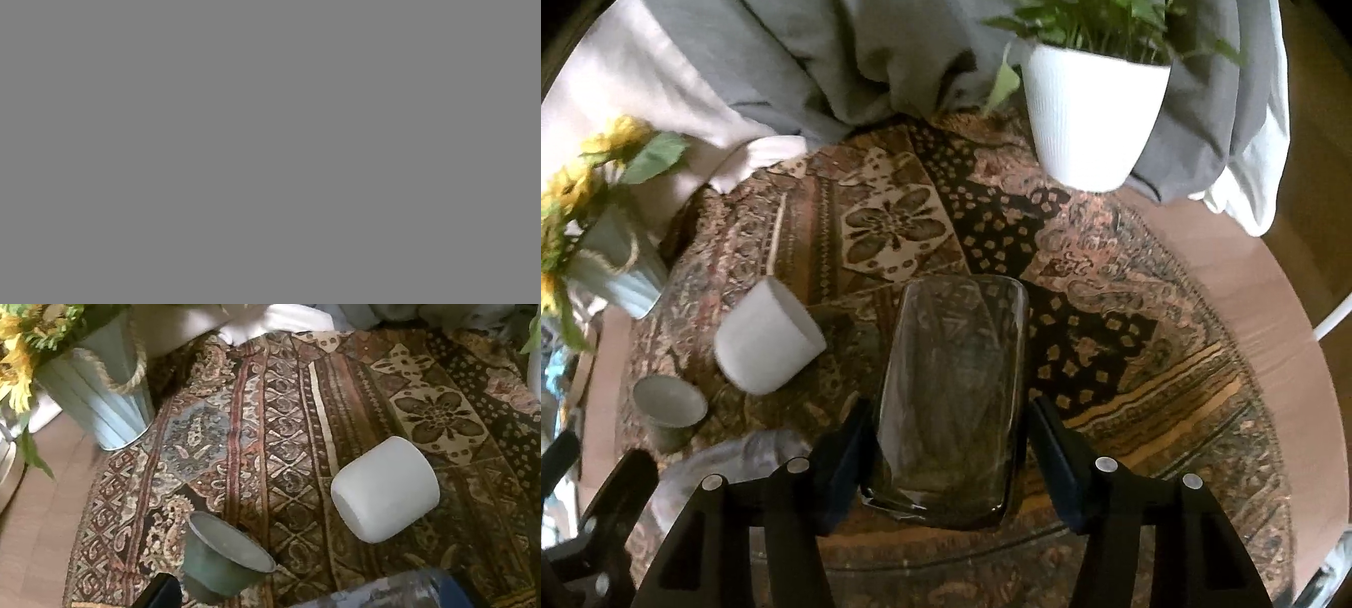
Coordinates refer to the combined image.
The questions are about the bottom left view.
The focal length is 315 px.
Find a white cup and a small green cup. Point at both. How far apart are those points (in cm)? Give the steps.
White cup: at (386, 489), depth ≈ 21.8 cm
Small green cup: at (222, 563), depth ≈ 19.2 cm
Difference in the image plane ≈ 12.0 cm
Depth difference = 21.8 - 19.2 = 2.6 cm
Total distance = √(difference in the image plane² + depth difference²) = √(12.0² + 2.6²) = 12.3 cm
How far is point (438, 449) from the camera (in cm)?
30.9
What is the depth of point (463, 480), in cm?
28.2
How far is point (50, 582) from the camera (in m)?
0.249
